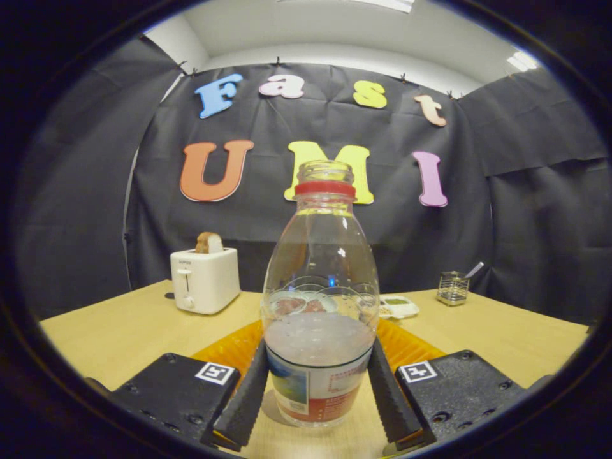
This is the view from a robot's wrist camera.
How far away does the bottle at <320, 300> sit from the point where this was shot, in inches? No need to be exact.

Looks like 3 inches.

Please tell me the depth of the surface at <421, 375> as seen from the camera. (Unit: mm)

Around 53 millimetres.

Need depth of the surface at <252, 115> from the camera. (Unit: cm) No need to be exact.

79 centimetres or so.

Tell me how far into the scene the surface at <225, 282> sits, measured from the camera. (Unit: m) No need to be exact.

The depth is 0.50 metres.

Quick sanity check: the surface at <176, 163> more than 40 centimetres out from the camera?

Yes.

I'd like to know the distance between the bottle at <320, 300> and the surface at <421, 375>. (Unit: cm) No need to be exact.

Around 6 centimetres, point to point.

